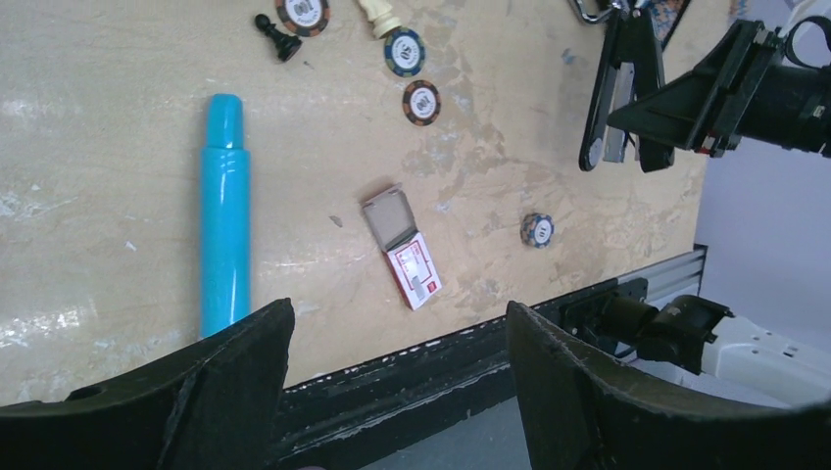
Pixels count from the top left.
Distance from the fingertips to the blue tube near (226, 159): 19 cm.
